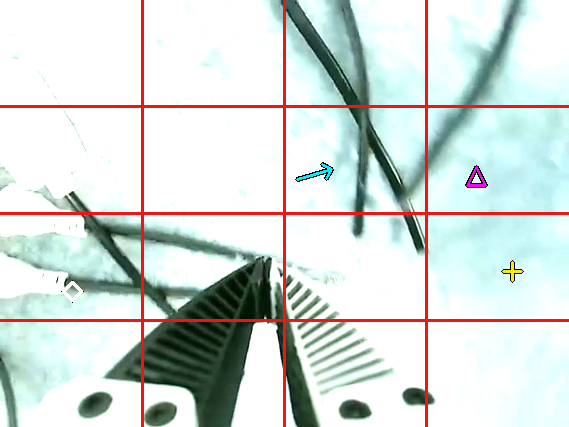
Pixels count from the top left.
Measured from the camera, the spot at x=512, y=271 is 19 cm away.
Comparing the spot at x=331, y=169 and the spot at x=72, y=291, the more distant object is the spot at x=72, y=291.
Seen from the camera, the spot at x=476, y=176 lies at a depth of 17 cm.
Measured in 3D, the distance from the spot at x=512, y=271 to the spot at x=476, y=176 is 5 cm.
